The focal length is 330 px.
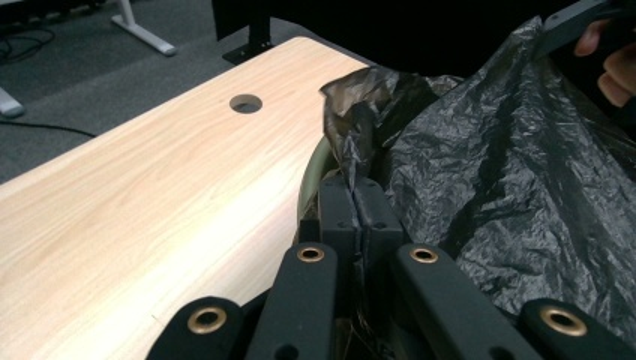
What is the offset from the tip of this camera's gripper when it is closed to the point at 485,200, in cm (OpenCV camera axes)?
(6.0, 0.1, 2.1)

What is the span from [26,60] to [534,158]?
7.069 feet

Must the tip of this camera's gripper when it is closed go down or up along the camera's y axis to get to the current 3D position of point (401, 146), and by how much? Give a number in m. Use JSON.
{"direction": "up", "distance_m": 0.023}

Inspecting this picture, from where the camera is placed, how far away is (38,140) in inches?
50.39

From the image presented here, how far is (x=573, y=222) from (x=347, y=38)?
134.1 cm

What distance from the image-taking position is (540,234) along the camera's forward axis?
11.9 cm

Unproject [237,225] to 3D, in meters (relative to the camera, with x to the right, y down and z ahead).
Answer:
(-0.089, 0.050, 0.361)

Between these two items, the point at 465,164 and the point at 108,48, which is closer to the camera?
the point at 465,164

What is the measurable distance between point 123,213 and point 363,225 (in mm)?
350

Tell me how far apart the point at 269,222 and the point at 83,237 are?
0.618ft

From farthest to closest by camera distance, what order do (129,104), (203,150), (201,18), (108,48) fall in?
1. (201,18)
2. (108,48)
3. (129,104)
4. (203,150)

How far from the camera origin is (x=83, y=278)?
11.94 inches

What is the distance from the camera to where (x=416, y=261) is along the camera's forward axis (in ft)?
0.225

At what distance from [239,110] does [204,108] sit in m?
0.050

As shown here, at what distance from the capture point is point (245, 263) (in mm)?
334

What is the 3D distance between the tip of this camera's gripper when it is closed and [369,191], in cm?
1.5

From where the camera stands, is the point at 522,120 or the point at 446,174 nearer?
the point at 446,174

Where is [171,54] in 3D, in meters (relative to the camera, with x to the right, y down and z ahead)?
(-0.786, -0.675, 1.739)

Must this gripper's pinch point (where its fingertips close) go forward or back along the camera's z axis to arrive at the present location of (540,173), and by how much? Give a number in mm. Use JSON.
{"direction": "forward", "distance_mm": 32}

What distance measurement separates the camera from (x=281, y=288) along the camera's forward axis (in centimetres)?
6.2

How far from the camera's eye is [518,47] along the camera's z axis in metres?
0.199

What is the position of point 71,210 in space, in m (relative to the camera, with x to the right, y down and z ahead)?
(-0.265, 0.033, 0.347)

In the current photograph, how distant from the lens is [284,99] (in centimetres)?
51.9

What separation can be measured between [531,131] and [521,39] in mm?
73

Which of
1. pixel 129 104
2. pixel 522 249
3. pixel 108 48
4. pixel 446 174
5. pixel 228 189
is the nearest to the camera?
pixel 522 249

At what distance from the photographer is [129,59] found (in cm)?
166.8

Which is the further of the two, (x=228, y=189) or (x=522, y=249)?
(x=228, y=189)
